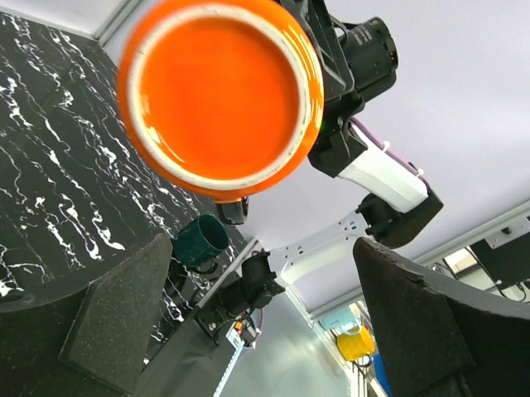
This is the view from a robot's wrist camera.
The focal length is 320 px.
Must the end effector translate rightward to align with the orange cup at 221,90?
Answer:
Nope
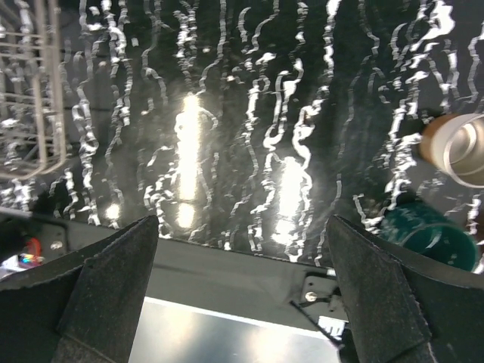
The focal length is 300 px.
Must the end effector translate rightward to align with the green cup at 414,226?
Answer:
Yep
